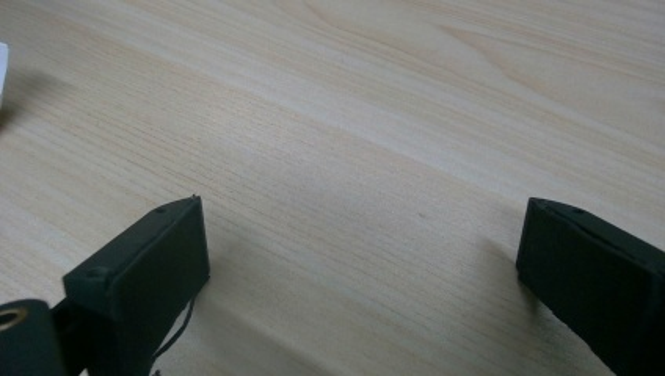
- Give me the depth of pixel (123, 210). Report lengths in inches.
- 4.3 inches
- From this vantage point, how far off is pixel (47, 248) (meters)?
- 0.104 meters
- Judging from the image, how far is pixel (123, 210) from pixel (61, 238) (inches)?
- 0.8 inches
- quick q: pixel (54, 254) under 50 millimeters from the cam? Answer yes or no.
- No
